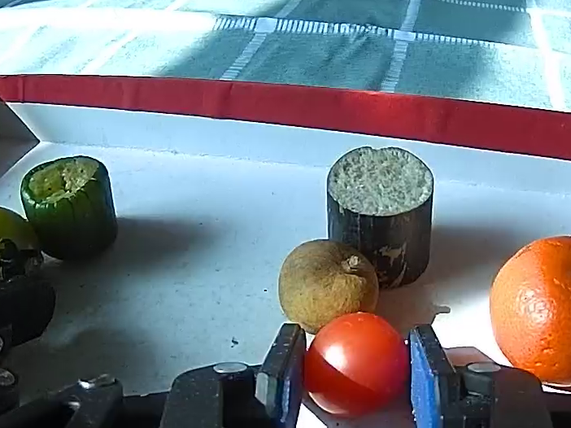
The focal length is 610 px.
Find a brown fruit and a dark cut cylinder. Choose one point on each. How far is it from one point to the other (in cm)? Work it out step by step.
Brown fruit: pixel (328, 285), depth ≈ 16.7 cm
Dark cut cylinder: pixel (381, 216), depth ≈ 17.4 cm
Difference in the image plane ≈ 2.4 cm
Depth difference = 17.4 − 16.7 = 0.7 cm
Straight-line distance = √(difference in the image plane² + depth difference²) = √(2.4² + 0.7²) = 2.5 cm
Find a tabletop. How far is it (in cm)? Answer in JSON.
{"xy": [363, 27], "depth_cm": 38.6}
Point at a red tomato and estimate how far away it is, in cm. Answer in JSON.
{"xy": [356, 362], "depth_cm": 12.9}
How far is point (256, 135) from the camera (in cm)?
24.8
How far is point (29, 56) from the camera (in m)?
0.359
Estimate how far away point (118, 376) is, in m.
0.164
